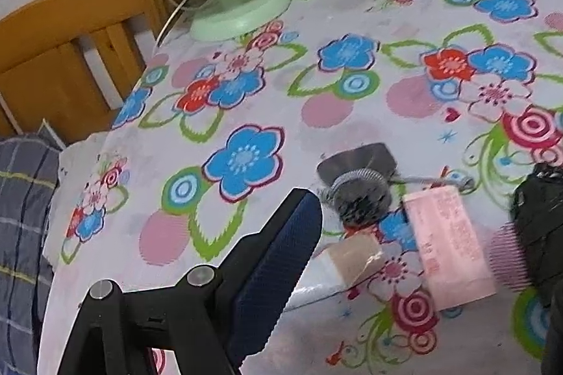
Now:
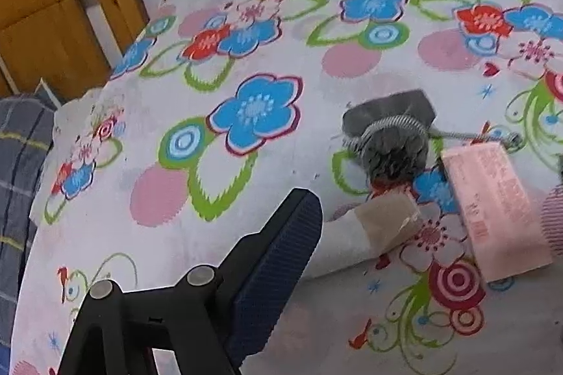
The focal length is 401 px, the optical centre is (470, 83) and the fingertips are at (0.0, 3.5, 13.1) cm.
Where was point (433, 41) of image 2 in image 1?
[401, 88]
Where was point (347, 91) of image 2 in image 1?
[322, 141]
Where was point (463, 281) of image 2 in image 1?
[420, 309]
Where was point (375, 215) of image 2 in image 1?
[345, 254]
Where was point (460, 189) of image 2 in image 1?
[417, 230]
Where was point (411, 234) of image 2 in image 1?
[376, 270]
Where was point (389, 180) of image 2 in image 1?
[357, 223]
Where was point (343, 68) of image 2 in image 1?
[319, 118]
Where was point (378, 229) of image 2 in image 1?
[347, 266]
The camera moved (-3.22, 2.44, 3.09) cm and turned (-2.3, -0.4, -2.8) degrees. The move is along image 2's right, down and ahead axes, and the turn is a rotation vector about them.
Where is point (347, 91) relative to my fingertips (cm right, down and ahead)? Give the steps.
Same point in image 1: (322, 141)
Lens distortion: too large to triangulate
Depth by eye ≈ 30.6 cm
Right of the camera ≈ -9.7 cm
Down from the camera ≈ 0.7 cm
From the fingertips = (right, down, depth) - fingertips = (-9.7, 0.7, 30.6) - (0.0, 3.5, 13.1) = (-9.7, -2.8, 17.5) cm
Between the fingers? no
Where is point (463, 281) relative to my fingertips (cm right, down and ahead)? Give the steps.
Same point in image 1: (420, 309)
Lens distortion: too large to triangulate
Depth by eye ≈ 19.1 cm
Right of the camera ≈ -0.3 cm
Down from the camera ≈ 10.3 cm
From the fingertips = (right, down, depth) - fingertips = (-0.3, 10.3, 19.1) - (0.0, 3.5, 13.1) = (-0.3, 6.8, 6.0) cm
Between the fingers? no
